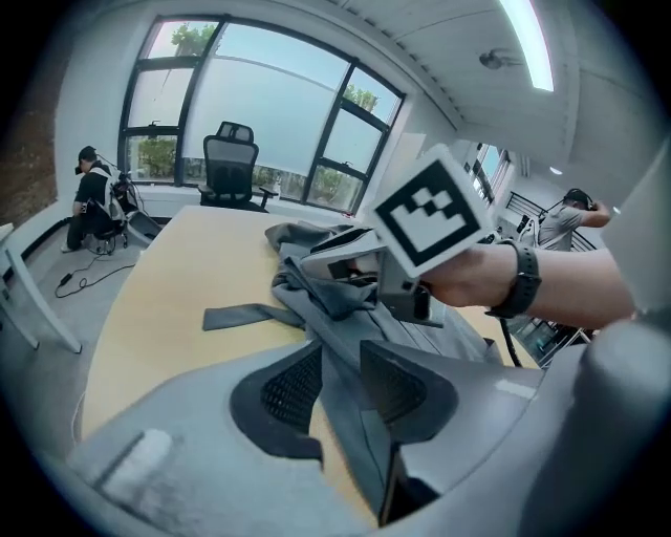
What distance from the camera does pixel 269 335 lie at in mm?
181

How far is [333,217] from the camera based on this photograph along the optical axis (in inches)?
85.11

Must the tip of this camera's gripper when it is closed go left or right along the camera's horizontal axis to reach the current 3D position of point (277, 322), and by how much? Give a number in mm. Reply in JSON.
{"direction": "left", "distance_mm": 89}

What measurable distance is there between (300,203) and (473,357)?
230.4 cm

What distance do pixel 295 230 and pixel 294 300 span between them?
16.9 cm

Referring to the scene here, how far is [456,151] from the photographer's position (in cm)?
224.0

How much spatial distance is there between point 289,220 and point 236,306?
1.266 feet

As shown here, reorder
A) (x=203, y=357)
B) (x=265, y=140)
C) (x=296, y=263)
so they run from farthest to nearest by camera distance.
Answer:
(x=265, y=140) > (x=296, y=263) > (x=203, y=357)

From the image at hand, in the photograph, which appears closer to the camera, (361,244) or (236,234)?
(361,244)

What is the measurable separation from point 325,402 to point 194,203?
6.966 feet

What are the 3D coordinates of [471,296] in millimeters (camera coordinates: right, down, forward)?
(110, 26, 106)

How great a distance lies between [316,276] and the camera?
0.600 ft

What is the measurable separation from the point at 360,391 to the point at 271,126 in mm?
2317

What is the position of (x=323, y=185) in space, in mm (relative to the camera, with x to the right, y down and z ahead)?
(-202, -1150, 2151)

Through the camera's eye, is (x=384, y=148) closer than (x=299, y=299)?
No

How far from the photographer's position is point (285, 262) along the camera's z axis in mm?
258

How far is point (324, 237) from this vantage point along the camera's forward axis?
354 mm

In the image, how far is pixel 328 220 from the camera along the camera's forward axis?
215.8cm

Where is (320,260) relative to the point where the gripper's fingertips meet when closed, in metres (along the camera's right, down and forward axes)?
(-0.026, -0.057, 0.055)

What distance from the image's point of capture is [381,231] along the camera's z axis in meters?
0.104

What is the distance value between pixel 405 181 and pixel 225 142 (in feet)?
5.430

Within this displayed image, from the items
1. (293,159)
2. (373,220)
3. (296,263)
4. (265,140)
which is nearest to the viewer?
(373,220)

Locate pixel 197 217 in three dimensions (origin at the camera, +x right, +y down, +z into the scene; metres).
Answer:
(-0.366, -0.122, 0.326)

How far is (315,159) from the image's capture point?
1.847 metres

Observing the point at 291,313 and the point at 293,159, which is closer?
the point at 291,313

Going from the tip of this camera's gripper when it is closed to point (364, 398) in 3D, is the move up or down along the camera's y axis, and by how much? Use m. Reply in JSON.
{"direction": "down", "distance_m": 0.095}

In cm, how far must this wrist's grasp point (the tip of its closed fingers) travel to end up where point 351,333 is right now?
10.9
